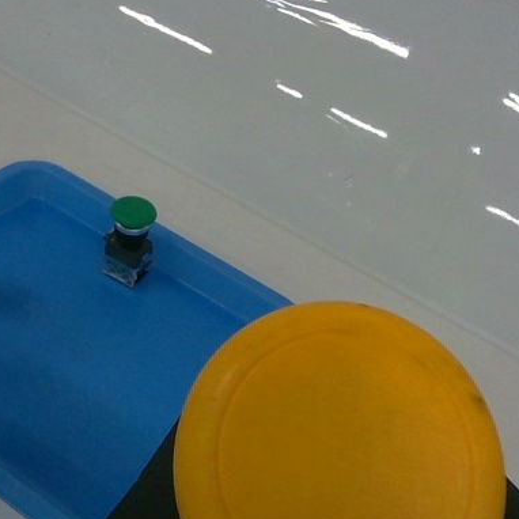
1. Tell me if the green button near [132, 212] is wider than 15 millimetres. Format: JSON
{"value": true}
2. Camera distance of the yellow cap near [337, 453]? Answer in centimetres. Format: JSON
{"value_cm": 6.4}
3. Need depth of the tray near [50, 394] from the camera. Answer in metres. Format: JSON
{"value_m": 0.390}
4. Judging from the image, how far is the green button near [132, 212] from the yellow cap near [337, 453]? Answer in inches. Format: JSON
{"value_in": 15.6}
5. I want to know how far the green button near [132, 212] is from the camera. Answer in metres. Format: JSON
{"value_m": 0.440}
